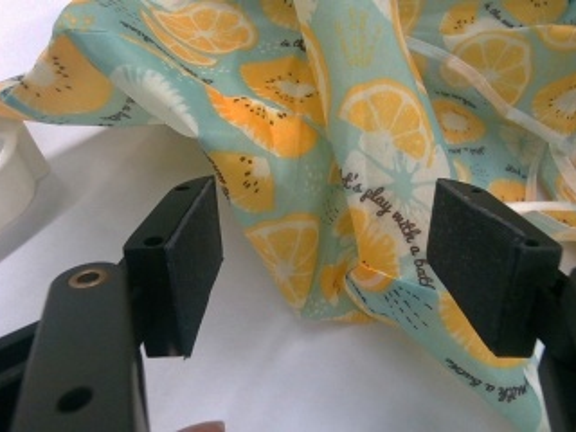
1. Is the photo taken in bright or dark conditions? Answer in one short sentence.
The scene is brightly lit, with soft shadows on the surface.
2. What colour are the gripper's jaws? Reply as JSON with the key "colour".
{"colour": "black"}
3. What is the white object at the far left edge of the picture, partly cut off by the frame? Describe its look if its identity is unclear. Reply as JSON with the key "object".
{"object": "a white, rounded, ring-like object, possibly a roll of tape"}
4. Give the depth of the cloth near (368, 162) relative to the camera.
Approximately 0.148 m.
